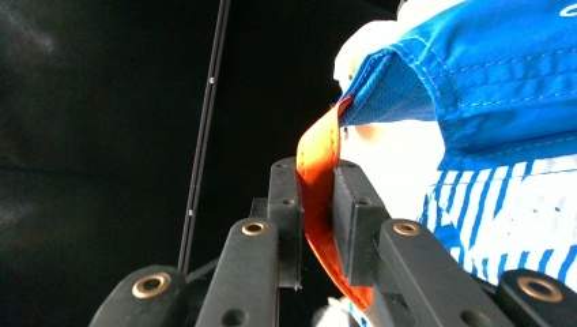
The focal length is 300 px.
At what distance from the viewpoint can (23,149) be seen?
1038mm

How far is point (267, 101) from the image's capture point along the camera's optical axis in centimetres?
125.5

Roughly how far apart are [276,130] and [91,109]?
0.707 m

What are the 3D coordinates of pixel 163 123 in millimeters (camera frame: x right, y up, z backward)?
(-483, 160, -1154)

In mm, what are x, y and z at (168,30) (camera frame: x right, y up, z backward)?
(-457, 513, -1127)

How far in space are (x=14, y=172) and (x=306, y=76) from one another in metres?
1.155

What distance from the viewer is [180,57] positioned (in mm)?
1149

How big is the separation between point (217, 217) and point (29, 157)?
700 millimetres

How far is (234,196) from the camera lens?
1.250m

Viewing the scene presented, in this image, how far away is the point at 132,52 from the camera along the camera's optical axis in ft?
3.616

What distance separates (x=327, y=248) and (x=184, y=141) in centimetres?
115.4

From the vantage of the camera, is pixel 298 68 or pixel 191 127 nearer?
pixel 191 127

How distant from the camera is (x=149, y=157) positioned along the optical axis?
3.779 feet

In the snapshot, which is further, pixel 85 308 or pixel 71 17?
pixel 85 308

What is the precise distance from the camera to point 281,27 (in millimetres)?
1243

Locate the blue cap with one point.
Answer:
(475, 82)

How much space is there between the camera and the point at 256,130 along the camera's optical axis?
1.253 m
